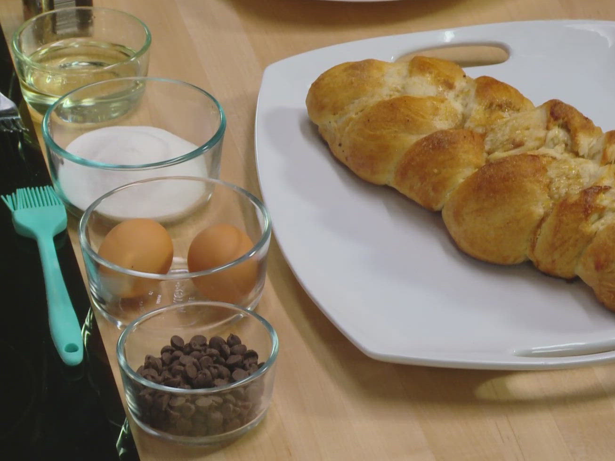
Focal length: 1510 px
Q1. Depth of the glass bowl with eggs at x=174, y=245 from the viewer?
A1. 106.6 centimetres

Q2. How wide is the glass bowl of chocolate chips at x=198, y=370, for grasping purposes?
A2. 9.6 centimetres

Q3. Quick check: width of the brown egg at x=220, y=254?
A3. 4.7 centimetres

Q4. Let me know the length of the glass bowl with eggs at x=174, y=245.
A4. 12.7 centimetres

